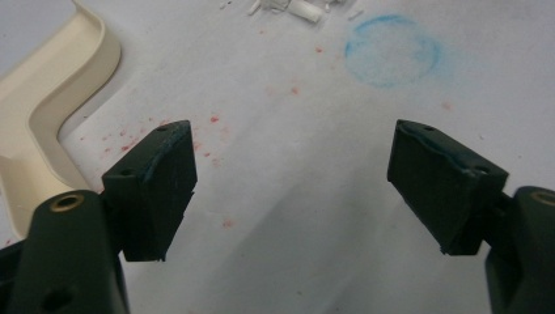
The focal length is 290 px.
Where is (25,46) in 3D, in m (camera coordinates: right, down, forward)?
(-0.218, -0.096, 0.244)

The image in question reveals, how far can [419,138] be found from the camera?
0.087 meters

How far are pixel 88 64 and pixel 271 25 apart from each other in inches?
4.61

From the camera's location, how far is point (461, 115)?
0.401 ft

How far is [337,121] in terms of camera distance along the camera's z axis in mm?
136

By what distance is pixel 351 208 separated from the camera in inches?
4.60

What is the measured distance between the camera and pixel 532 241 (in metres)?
0.057

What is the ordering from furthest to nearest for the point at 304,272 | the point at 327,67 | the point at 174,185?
the point at 327,67
the point at 304,272
the point at 174,185

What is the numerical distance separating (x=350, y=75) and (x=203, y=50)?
0.096 meters

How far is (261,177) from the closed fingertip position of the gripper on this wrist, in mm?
32

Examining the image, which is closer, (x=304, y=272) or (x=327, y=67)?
(x=304, y=272)

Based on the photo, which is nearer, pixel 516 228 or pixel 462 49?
pixel 516 228

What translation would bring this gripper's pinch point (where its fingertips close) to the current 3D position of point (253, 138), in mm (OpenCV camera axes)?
(-17, -5, 36)

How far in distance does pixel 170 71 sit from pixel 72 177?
83 mm

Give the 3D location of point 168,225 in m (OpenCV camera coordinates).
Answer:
(-0.032, 0.020, 0.083)

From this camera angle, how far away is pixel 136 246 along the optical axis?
0.250ft

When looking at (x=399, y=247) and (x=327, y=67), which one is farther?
(x=327, y=67)

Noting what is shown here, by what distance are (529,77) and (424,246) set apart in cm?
8.8

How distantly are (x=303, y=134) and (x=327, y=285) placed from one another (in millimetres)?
67

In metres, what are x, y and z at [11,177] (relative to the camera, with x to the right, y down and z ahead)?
(-0.143, 0.011, 0.151)

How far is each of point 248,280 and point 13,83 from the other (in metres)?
0.243

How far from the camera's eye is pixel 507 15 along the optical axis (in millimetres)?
138

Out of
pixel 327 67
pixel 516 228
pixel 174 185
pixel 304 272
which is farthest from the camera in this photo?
pixel 327 67

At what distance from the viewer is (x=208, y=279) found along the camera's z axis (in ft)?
0.388

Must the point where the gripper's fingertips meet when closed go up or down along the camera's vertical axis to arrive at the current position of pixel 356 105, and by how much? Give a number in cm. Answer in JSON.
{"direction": "up", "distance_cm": 2.0}

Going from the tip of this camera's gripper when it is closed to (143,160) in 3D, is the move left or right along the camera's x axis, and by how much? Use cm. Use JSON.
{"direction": "left", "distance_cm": 4.2}

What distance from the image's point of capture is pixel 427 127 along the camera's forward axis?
9.3 cm
